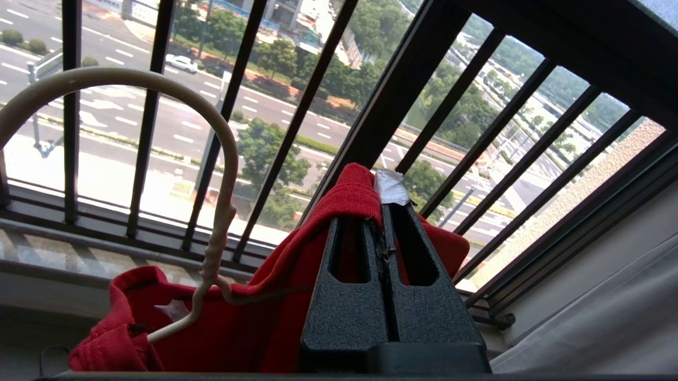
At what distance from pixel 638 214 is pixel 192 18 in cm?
109.1

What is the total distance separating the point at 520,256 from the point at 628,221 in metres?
0.267

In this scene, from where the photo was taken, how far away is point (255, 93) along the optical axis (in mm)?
716

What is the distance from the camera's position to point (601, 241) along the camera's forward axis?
89.1cm

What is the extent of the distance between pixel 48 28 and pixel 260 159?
46.2 cm

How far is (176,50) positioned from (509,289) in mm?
1096

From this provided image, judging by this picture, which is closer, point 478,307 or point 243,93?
point 243,93

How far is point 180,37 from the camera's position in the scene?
64.3 cm

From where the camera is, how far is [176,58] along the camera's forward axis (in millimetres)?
671

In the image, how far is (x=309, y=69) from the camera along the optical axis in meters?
0.680

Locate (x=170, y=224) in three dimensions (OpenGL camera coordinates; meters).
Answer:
(-0.425, -0.085, -0.853)

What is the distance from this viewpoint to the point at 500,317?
3.539ft

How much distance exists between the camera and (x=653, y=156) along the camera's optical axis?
2.507 ft

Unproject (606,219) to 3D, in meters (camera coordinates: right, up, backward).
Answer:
(0.680, -0.075, -0.863)

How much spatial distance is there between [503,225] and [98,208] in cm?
101.5

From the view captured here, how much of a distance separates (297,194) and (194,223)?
28.7 centimetres

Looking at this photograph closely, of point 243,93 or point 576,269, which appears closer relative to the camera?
point 243,93

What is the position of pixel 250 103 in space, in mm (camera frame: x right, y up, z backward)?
(-194, 188, -733)

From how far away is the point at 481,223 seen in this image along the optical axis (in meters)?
0.921

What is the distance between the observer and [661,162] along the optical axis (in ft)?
2.525
